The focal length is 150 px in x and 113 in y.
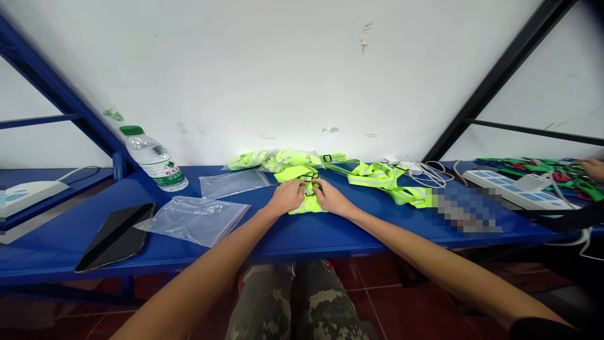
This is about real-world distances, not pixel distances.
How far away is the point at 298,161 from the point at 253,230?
0.292 meters

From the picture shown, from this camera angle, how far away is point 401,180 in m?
0.550

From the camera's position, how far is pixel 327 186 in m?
0.361

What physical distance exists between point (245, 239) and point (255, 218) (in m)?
0.047

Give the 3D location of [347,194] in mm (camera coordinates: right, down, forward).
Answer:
(154, 105, 497)

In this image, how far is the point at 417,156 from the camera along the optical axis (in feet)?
2.085

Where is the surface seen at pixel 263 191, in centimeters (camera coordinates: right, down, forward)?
(-11.0, 7.9, 42.6)

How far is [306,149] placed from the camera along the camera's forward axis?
556mm

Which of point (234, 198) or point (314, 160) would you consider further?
point (314, 160)

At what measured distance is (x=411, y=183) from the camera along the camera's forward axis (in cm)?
52.5

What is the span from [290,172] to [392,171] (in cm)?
31.5

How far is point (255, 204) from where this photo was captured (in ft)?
1.224

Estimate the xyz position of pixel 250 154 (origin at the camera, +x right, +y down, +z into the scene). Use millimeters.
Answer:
(-167, -67, 480)

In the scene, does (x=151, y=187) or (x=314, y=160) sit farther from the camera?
(x=151, y=187)

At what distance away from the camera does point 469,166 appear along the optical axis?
0.665 m

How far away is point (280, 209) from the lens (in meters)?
0.307

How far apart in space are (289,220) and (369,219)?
6.75 inches

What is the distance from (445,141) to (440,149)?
4.1 centimetres

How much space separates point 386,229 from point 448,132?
583 mm

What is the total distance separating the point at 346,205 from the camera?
0.320 meters
